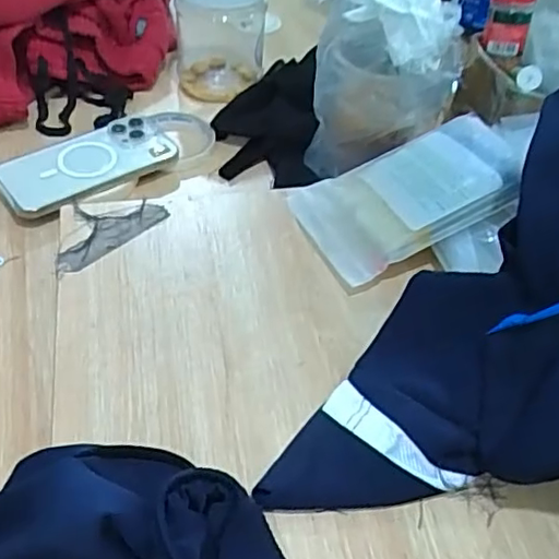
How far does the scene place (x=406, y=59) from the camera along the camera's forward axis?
0.508 m

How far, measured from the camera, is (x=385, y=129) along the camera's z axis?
556mm

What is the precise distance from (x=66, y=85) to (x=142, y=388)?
0.419 m

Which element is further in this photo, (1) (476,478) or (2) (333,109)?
(2) (333,109)

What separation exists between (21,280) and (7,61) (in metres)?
0.262

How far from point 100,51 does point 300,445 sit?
51.0 cm

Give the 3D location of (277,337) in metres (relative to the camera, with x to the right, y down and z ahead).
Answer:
(-0.001, 0.040, 0.459)

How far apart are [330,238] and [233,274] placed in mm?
79

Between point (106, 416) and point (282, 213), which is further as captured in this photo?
point (282, 213)

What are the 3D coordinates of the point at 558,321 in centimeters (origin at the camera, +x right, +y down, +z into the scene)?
(15.4, 2.3, 37.6)

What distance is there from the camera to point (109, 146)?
2.044 ft

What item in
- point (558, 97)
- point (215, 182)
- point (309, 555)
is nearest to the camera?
point (309, 555)

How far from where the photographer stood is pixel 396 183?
51.5 centimetres

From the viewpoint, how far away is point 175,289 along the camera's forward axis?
48.5 cm

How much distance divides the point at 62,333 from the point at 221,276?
4.77 inches

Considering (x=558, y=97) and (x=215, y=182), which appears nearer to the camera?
(x=558, y=97)

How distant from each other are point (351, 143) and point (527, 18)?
0.219m

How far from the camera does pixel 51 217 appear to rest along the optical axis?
57.9 cm

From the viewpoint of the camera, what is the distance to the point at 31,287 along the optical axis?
0.523 metres

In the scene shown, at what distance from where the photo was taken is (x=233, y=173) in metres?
0.651

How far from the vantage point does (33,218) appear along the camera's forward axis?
572 millimetres

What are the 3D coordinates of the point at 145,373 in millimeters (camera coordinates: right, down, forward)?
(-87, 62, 428)

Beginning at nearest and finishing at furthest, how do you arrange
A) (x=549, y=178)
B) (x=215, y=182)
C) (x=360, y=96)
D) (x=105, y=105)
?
(x=549, y=178)
(x=360, y=96)
(x=215, y=182)
(x=105, y=105)
